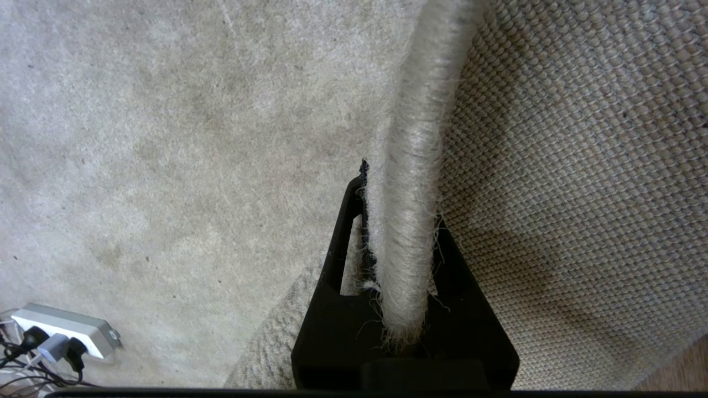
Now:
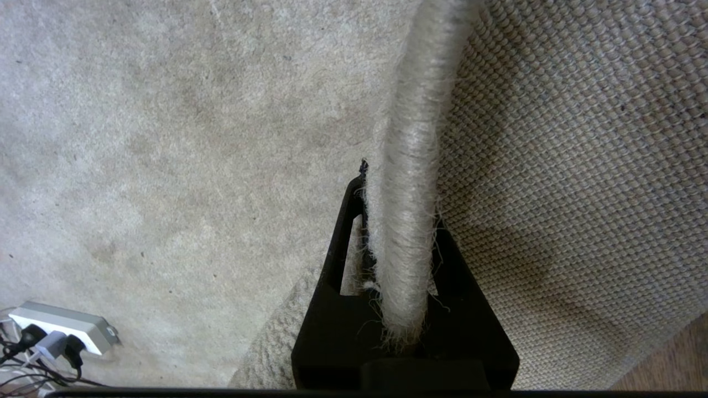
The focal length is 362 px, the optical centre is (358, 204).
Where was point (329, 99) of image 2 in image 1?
[340, 109]
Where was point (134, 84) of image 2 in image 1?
[145, 91]
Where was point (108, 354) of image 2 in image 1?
[110, 358]
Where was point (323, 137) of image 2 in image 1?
[332, 147]
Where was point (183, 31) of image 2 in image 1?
[195, 40]
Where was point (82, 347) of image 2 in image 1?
[83, 350]
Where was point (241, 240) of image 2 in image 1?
[247, 246]
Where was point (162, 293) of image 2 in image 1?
[166, 297]
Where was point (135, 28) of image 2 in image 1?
[148, 35]
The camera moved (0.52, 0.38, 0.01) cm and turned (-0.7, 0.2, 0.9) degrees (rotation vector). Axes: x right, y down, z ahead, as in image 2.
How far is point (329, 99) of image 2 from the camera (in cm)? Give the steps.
Match in image 1: (340, 109)
Lens distortion: small
Without the rotation = (340, 109) rotated by (0.7, -0.2, -0.9) degrees = (337, 105)
Disparity in x = 337 - 329 = 8 px, too small to triangulate
Depth by eye ≈ 24.5 cm
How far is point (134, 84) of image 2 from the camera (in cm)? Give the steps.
Match in image 1: (145, 91)
Lens distortion: small
Without the rotation = (145, 91) rotated by (0.7, -0.2, -0.9) degrees = (141, 89)
Disparity in x = 141 - 134 = 7 px, too small to triangulate
Depth by eye ≈ 28.8 cm
